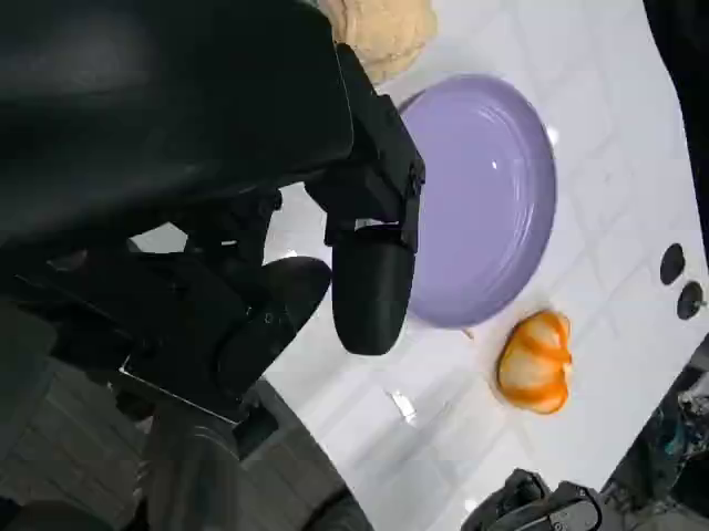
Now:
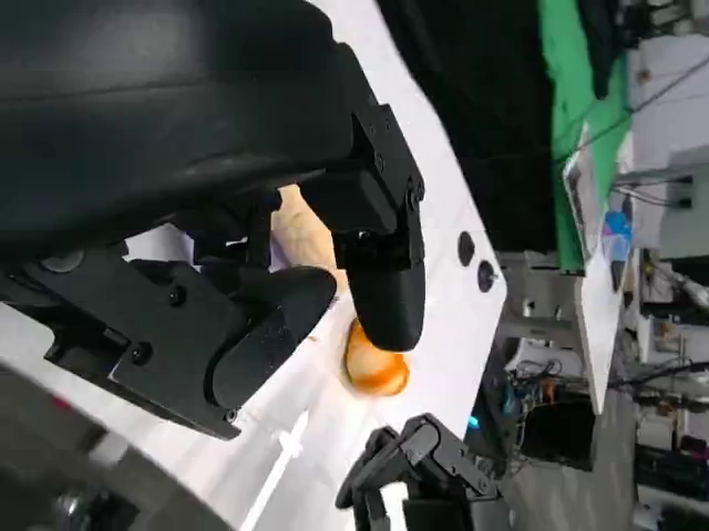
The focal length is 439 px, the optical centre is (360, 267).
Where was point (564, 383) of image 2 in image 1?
out of view
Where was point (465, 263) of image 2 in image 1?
[667, 282]
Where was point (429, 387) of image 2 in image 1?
[584, 412]
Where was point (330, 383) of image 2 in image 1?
[476, 384]
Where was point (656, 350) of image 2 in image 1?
out of view
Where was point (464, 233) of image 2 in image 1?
[675, 246]
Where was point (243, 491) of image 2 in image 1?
[369, 467]
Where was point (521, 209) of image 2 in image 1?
out of view
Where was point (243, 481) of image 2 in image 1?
[371, 458]
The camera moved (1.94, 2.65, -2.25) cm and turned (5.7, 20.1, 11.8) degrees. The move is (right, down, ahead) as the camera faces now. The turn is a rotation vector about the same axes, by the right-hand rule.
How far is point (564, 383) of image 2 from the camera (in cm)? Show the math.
In image 1: out of view, so can't triangulate
Depth by eye: about 185.9 cm
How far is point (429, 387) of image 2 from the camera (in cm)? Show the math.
In image 1: (584, 412)
Lens distortion: small
With the camera's turn undone = (584, 412) rotated by (-5.7, -20.1, -11.8) degrees = (444, 412)
Shift in y = 412 - 387 = 25 px
Pixels from centre = 412 - 267 = 145 px
Depth = (focal length * move down - pixels from centre * move ahead) / shift = (439 * 2.65 - 145 * (-2.25)) / 25 = (1163.35 - (-326.25)) / 25 = 1489.6 / 25 = 59.6 cm
